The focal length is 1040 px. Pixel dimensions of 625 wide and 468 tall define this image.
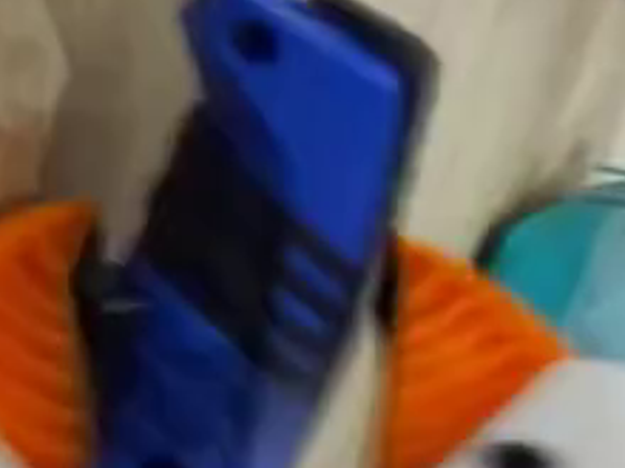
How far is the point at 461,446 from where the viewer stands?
148 mm

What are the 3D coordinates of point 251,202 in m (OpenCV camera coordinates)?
(-0.010, -0.005, 0.175)

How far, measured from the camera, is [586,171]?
0.38 m

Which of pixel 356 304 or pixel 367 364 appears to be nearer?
pixel 356 304

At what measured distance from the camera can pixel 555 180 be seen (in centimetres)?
36.4

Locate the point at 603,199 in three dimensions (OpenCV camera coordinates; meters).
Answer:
(0.092, -0.011, 0.342)

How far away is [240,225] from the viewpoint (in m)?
0.18

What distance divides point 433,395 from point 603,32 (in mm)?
224

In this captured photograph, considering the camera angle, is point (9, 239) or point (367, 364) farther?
point (367, 364)

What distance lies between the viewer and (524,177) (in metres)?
0.35

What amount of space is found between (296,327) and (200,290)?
0.02 meters

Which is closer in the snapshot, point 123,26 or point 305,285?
point 305,285

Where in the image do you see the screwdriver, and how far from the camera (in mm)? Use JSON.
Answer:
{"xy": [234, 262], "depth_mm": 177}

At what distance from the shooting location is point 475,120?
311 mm

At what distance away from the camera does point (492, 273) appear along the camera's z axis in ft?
1.14

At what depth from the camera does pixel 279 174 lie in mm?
173

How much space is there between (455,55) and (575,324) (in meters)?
0.10

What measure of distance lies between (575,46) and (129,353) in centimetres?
20.9
